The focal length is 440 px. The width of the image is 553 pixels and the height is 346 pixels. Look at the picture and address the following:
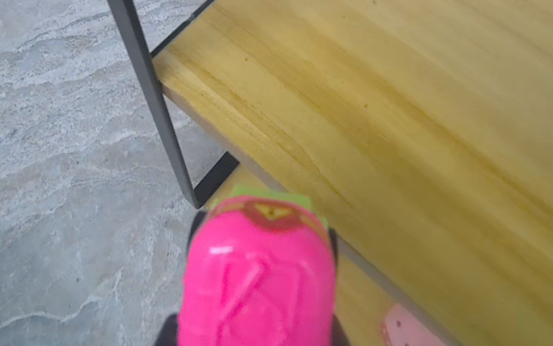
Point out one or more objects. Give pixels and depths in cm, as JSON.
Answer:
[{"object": "shelf", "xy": [542, 101], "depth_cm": 17.2}, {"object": "pink-green car", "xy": [258, 279], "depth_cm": 7.6}]

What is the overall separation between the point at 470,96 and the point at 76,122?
0.288 metres

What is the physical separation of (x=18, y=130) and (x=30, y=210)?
62 millimetres

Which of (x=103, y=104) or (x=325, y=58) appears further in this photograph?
(x=103, y=104)

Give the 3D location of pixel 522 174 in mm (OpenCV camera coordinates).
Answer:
(85, -1, 163)

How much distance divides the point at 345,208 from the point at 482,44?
0.088 metres

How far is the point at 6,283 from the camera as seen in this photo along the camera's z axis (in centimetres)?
30.6

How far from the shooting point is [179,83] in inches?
6.41

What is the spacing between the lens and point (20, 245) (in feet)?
1.029

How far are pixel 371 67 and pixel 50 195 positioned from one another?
0.260m

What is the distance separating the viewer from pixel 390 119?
16.5 centimetres

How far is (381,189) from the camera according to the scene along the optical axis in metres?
0.157

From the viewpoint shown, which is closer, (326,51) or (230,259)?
(230,259)

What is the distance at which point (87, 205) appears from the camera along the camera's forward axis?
325 mm

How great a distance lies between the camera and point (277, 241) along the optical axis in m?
0.077

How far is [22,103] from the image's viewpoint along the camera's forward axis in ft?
1.128

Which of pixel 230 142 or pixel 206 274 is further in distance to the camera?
pixel 230 142

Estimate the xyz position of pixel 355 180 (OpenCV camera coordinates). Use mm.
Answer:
(26, 1, 157)
